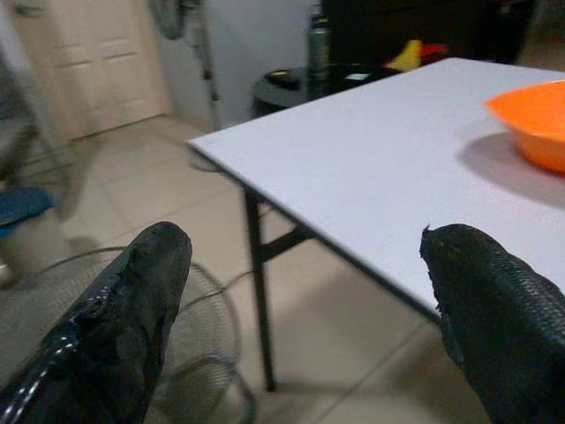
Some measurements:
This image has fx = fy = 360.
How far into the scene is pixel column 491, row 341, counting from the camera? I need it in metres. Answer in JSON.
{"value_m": 0.071}
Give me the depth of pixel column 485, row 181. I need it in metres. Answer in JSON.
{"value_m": 0.386}
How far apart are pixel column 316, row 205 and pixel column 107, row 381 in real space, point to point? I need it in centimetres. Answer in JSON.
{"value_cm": 31.9}
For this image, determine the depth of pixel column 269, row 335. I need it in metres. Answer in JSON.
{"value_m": 0.756}
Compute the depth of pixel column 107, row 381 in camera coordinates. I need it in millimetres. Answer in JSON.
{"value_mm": 60}
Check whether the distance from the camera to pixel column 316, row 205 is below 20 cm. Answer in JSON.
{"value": false}
